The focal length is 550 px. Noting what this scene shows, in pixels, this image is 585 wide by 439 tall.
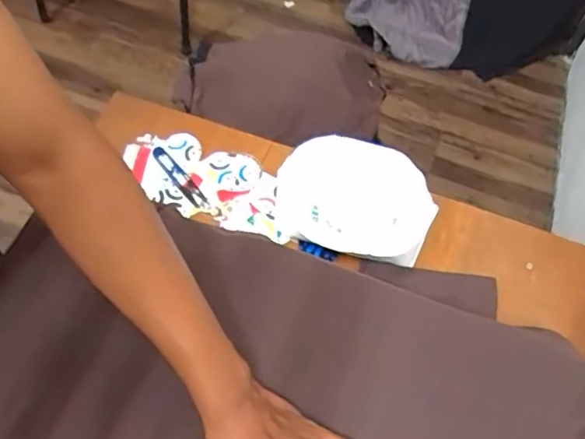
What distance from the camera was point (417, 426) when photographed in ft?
1.645

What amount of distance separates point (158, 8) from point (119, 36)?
211mm

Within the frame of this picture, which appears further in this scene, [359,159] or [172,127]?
[172,127]

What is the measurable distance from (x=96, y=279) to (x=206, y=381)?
4.76 inches

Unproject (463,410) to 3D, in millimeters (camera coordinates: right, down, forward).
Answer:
(158, 176, 506)

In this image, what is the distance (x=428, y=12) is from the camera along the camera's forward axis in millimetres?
2008

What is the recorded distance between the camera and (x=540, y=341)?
55.4 cm

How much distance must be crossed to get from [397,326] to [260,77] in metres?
0.697

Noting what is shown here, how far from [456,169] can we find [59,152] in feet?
5.325

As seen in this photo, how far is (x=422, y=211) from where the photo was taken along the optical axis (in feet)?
2.249

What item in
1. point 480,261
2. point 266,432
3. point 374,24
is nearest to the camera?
point 266,432

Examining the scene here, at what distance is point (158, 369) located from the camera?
0.510m

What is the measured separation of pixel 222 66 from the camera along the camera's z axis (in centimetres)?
110.2

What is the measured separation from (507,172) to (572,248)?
1191mm

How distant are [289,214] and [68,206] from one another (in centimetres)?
36.6

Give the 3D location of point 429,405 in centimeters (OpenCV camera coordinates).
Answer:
(12.7, 17.3, 51.0)

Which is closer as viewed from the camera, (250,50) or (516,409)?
(516,409)

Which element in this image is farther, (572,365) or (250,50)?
(250,50)

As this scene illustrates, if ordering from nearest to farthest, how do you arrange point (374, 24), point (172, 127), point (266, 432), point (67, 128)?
1. point (67, 128)
2. point (266, 432)
3. point (172, 127)
4. point (374, 24)

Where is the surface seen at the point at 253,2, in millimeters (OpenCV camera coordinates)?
(-150, -843, 2133)

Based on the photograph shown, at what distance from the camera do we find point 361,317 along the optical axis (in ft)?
1.794

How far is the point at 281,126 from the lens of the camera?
1054mm

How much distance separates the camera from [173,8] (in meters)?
2.054
